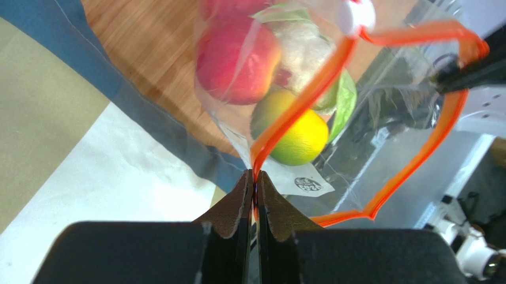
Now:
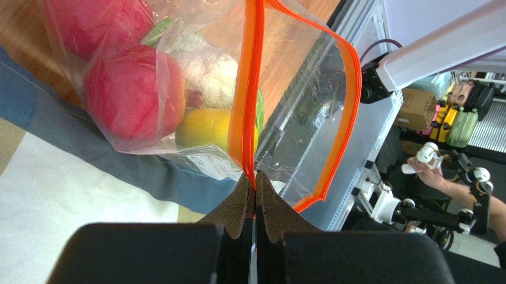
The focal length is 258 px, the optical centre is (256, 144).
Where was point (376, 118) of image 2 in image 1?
[457, 146]
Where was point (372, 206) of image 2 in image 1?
[454, 251]
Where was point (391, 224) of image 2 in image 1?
[481, 280]
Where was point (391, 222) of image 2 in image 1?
[482, 278]
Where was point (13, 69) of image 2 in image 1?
[112, 63]
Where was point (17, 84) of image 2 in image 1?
[111, 72]
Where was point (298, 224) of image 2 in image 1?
on the gripper
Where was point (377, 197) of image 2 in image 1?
[461, 241]
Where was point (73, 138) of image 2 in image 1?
[140, 113]
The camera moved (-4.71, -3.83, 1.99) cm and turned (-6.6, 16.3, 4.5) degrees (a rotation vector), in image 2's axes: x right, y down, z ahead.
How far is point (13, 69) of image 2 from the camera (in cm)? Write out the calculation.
In image 1: (112, 63)
Lens distortion: small
With the camera's turn undone = (112, 63) rotated by (6.6, -16.3, -4.5) degrees = (-28, 22)
Shift in y = 22 - 69 = -47 px
Pixels from centre = 22 - 144 = -122 px
Depth = (focal length * move down - pixels from centre * move ahead) / shift = (258 * (-3.83) - (-122) * 1.99) / (-47) = (-988.14 - (-242.78)) / (-47) = -745.36 / (-47) = 15.9 cm
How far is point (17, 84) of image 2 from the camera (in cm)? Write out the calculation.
In image 1: (111, 72)
Lens distortion: small
With the camera's turn undone = (111, 72) rotated by (6.6, -16.3, -4.5) degrees = (-27, 34)
Shift in y = 34 - 84 = -50 px
Pixels from centre = 34 - 144 = -110 px
Depth = (focal length * move down - pixels from centre * move ahead) / shift = (258 * (-3.83) - (-110) * 1.99) / (-50) = (-988.14 - (-218.9)) / (-50) = -769.24 / (-50) = 15.4 cm
